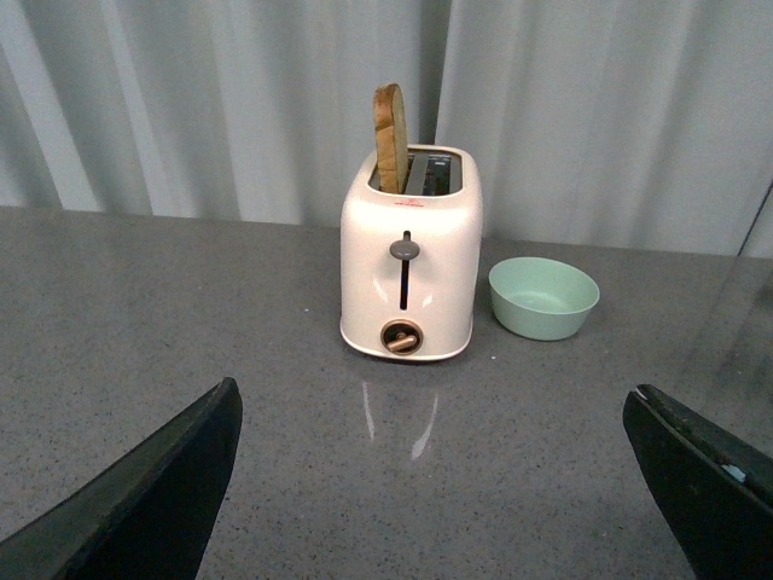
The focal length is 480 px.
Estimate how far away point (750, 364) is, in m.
0.493
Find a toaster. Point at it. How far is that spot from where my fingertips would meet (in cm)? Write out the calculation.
Where the fingertips would meet: at (428, 398), depth ~ 10.2 cm
Toaster: at (412, 242), depth ~ 38.6 cm
Ahead = object depth - fingertip depth = 38.6 - 10.2 = 28.4 cm
Right of the fingertips ~ 1.2 cm
Down from the fingertips ~ -6.5 cm
Distance = sqrt(ahead**2 + right**2 + down**2) = sqrt(28.4**2 + 1.2**2 + (-6.5)**2) = 29.2 cm
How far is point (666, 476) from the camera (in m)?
0.087
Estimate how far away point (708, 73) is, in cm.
58.6
